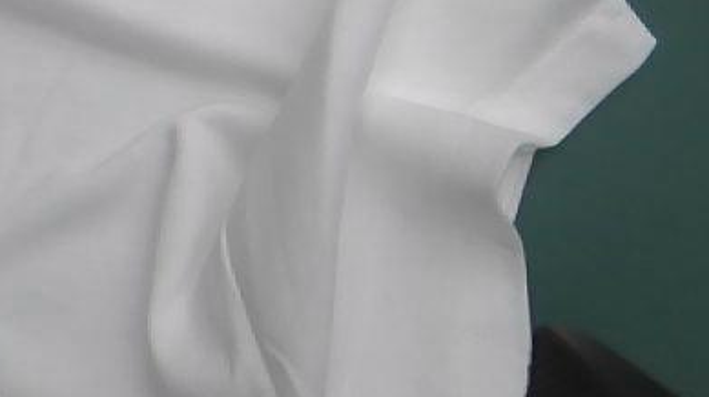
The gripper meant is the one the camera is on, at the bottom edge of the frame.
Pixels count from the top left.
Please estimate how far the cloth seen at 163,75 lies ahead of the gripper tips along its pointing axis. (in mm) 178 mm.
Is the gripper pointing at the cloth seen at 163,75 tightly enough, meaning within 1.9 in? Yes.
